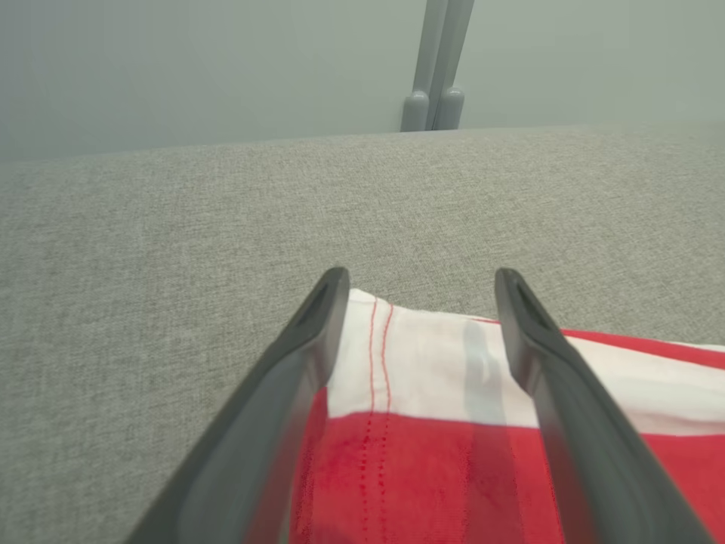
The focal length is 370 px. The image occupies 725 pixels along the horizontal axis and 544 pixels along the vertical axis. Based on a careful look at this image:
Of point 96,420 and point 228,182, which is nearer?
point 96,420

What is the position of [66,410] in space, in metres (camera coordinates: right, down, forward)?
(-0.089, 0.042, 0.119)

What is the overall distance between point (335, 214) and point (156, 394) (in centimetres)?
10.1

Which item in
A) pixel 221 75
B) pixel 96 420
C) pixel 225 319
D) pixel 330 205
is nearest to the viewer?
pixel 96 420

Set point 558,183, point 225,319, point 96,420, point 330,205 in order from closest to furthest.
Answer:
1. point 96,420
2. point 225,319
3. point 330,205
4. point 558,183

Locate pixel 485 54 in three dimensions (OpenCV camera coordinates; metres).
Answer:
(0.173, -0.309, 0.492)

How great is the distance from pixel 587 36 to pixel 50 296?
2.229 ft

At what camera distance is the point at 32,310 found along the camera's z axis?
14.0 cm

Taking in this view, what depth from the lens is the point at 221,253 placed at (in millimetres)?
160

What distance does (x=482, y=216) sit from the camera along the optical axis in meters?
0.184

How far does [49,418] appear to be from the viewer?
0.385ft

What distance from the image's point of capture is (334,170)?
0.670 feet

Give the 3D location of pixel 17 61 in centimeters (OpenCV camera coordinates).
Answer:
(-33.6, -20.5, 37.2)

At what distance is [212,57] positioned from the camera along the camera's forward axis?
41.3cm

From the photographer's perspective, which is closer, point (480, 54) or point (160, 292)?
point (160, 292)

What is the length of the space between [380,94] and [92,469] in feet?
1.644

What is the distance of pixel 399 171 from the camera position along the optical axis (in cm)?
20.7

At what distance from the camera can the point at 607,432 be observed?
0.060 meters

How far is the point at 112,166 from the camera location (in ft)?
0.646

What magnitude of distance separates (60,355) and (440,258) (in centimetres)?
14.2

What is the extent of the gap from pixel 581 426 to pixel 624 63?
2.403 feet

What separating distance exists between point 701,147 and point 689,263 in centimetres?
17.1

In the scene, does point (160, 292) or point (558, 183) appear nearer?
point (160, 292)
